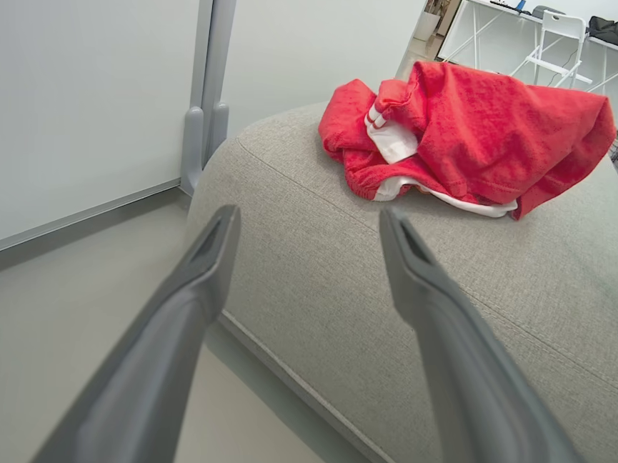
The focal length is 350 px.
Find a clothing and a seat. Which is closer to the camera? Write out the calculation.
Clothing: pixel (484, 138), depth ~ 31.9 cm
Seat: pixel (566, 26), depth ~ 212.6 cm
Compare the depths: 31.9 < 212.6
Answer: clothing
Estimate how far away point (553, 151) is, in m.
0.307
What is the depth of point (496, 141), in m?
0.318
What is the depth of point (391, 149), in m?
0.329
